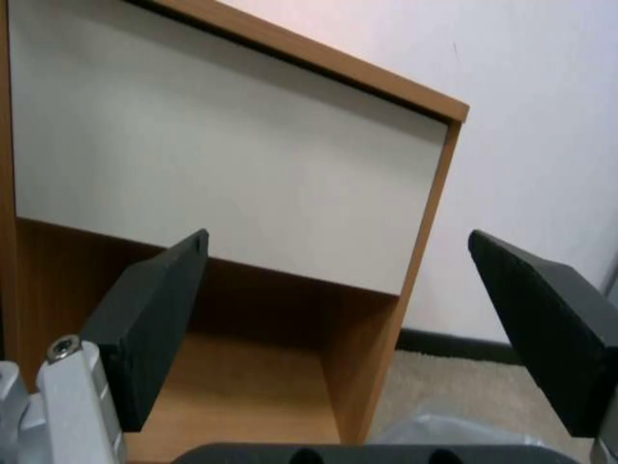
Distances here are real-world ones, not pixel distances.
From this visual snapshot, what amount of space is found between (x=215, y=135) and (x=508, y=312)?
23.3cm

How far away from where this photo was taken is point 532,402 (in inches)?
31.91

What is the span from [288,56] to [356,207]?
0.403ft

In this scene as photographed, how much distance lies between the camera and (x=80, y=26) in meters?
0.226

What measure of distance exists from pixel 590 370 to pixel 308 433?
428 mm

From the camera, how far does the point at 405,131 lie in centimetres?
29.1

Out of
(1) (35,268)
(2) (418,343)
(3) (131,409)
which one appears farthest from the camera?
(2) (418,343)

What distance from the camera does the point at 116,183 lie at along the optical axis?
264mm

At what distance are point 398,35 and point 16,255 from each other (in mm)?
606

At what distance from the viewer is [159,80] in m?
0.245

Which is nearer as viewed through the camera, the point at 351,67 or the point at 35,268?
the point at 351,67

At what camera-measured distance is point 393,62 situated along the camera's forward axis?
60.2cm

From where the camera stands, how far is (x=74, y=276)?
37.7 cm

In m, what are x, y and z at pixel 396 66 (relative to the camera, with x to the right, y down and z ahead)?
(0.167, -0.238, 0.604)

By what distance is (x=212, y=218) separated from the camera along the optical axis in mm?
288

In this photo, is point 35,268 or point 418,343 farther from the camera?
point 418,343

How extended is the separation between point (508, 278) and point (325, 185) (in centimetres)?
20.9

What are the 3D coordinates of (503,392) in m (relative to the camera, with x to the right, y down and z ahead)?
(0.504, 0.314, 0.807)

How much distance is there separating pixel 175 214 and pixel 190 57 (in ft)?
0.334

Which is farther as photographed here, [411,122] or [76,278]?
[76,278]

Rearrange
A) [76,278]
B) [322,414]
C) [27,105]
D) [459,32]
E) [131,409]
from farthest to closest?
[459,32], [322,414], [76,278], [27,105], [131,409]

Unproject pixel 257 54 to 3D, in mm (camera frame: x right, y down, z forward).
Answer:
(-42, -106, 251)

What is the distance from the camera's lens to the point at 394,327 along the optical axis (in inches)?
14.19
